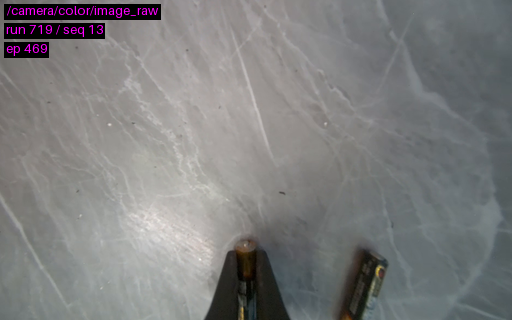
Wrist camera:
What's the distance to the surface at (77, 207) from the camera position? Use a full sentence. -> The picture puts the surface at (77, 207) at a depth of 4.0 in.
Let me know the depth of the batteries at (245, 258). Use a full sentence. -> The picture puts the batteries at (245, 258) at a depth of 3.5 in.
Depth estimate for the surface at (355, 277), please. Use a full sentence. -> The distance from the camera to the surface at (355, 277) is 3.9 in.
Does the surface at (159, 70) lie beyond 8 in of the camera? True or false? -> false
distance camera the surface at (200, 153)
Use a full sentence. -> From the lens, the surface at (200, 153) is about 3.8 in away.
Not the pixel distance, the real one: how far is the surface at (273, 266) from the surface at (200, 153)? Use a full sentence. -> The real-world distance between the surface at (273, 266) and the surface at (200, 153) is approximately 2.7 in.
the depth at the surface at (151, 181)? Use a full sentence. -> The z-distance from the camera to the surface at (151, 181) is 3.9 in.
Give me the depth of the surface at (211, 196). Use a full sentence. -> The depth of the surface at (211, 196) is 3.9 in.
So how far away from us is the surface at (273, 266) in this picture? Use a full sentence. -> As far as I can tell, the surface at (273, 266) is 3.9 in from the camera.
